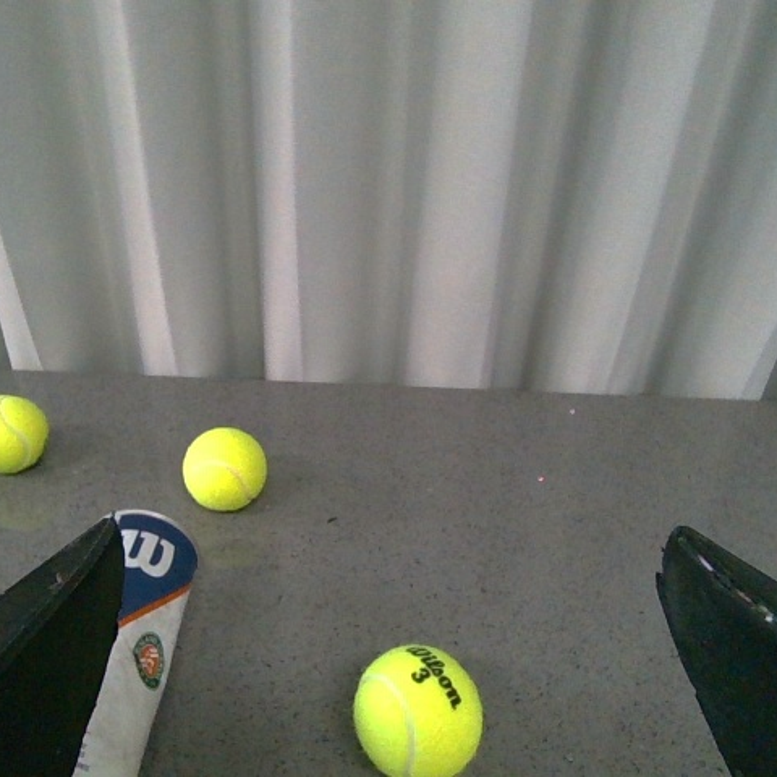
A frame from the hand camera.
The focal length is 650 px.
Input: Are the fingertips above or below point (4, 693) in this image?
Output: above
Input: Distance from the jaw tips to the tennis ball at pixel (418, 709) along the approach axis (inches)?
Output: approximately 4.7 in
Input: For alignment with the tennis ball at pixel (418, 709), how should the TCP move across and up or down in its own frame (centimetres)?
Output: 3.5 cm to the right and 22.0 cm down
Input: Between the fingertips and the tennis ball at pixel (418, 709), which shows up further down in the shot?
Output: the tennis ball at pixel (418, 709)
